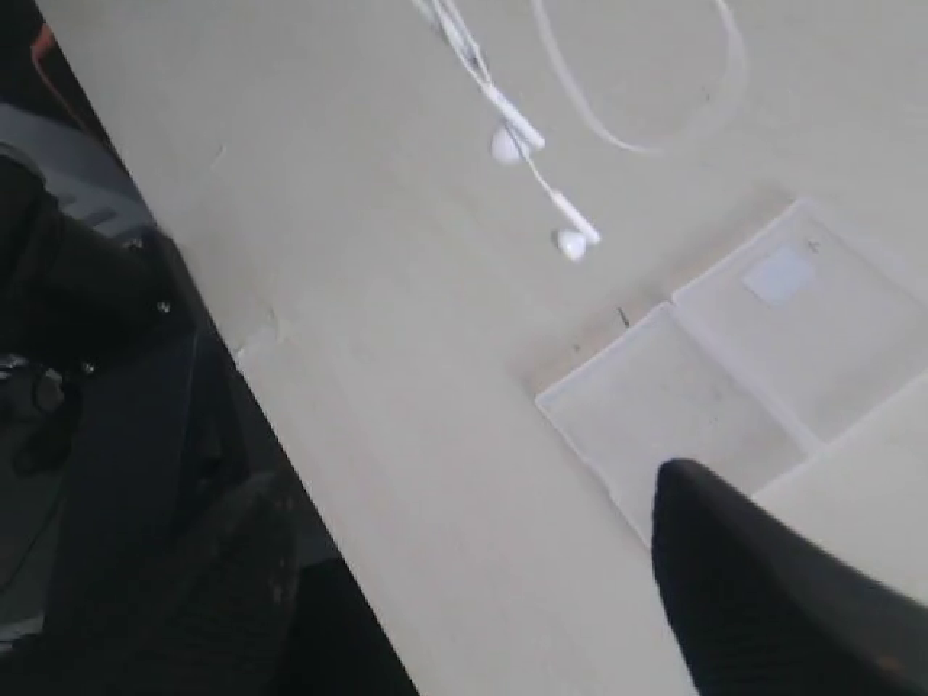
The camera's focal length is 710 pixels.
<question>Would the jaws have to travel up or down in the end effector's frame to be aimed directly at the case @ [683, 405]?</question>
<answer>Down.</answer>
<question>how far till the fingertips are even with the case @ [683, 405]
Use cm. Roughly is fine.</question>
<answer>24 centimetres.</answer>
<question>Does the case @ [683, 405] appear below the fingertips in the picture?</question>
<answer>No.</answer>
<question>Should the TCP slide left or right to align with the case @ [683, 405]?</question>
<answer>Right.</answer>
